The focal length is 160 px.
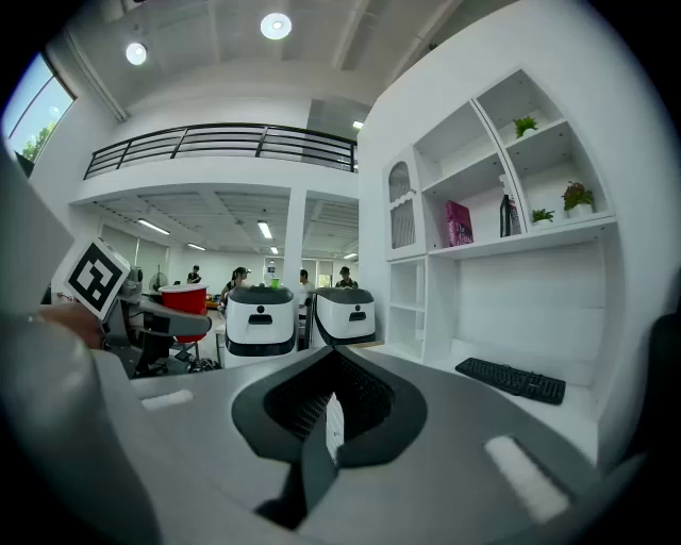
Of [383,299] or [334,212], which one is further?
[334,212]

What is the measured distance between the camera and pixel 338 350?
9.9 cm

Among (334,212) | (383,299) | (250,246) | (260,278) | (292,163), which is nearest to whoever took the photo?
(383,299)

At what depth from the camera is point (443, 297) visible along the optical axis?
68.7 cm

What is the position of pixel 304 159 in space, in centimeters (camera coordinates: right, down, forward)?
(-55.4, -174.8, 221.2)

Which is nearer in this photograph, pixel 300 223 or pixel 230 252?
pixel 300 223

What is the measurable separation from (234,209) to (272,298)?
2670 millimetres

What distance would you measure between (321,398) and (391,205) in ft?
3.225

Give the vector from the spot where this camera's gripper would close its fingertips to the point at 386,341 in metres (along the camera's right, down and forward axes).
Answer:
(0.283, 0.368, 0.779)

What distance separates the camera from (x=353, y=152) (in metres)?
2.383

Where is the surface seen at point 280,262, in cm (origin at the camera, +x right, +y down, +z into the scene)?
(-189.3, -24.3, 492.0)

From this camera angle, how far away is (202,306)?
186 mm

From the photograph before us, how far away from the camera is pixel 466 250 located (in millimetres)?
530

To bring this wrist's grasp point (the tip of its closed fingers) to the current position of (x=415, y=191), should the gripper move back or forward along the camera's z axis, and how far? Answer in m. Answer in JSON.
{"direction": "forward", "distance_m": 0.602}

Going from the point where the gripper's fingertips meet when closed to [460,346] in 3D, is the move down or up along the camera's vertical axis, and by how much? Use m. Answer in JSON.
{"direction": "down", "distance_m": 0.338}

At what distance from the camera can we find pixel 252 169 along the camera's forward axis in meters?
1.756

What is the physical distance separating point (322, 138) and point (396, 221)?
256.1 centimetres

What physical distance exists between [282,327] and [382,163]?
6.116 ft

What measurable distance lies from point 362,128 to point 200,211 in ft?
10.988

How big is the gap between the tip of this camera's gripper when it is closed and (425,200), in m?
0.814

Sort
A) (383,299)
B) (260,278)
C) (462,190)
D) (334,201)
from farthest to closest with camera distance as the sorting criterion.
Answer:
(260,278)
(334,201)
(383,299)
(462,190)

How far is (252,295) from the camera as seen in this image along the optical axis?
1.030m

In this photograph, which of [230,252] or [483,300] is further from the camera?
[230,252]

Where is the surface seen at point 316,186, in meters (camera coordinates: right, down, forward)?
(-0.317, -1.123, 2.016)

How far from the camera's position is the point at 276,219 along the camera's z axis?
3.281 m

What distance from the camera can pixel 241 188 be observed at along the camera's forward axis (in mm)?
1851

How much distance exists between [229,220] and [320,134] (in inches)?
100.56
